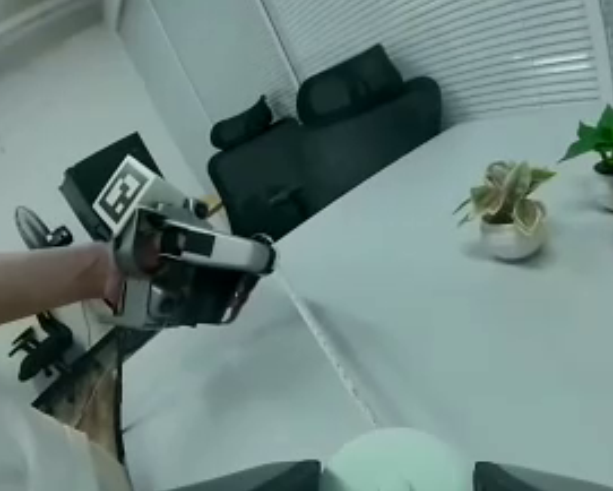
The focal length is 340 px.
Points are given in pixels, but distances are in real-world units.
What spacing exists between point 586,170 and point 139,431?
63.3 centimetres

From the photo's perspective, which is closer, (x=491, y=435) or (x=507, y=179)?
(x=491, y=435)

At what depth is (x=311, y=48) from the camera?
4.116 ft

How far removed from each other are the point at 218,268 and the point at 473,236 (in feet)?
0.885

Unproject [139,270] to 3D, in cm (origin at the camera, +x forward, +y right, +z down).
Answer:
(31.1, -15.3, 2.0)

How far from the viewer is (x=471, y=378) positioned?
19.9 centimetres

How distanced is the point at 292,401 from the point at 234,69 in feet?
6.162

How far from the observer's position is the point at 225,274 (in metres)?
0.343

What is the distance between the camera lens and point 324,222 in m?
0.636

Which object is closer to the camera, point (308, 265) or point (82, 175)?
point (308, 265)

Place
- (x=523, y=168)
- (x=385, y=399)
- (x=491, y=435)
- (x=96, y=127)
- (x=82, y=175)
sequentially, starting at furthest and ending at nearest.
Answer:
1. (x=96, y=127)
2. (x=82, y=175)
3. (x=523, y=168)
4. (x=385, y=399)
5. (x=491, y=435)

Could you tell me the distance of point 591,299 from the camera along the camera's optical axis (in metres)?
0.194

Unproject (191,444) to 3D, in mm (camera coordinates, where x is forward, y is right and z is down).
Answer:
(284, -113, 175)

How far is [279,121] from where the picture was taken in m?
1.601

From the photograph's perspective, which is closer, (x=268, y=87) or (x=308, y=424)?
(x=308, y=424)

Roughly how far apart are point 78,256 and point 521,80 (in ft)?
3.055

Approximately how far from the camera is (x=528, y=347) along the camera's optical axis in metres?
0.194

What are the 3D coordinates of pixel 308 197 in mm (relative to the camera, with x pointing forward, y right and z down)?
(1194, 5, -163)

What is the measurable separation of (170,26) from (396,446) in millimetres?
2641

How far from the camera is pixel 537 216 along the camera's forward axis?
0.756 ft

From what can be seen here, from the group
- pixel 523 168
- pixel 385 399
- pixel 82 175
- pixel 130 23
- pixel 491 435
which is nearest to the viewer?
pixel 491 435

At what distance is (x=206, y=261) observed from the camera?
11.92 inches

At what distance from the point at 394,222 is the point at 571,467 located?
40.1cm
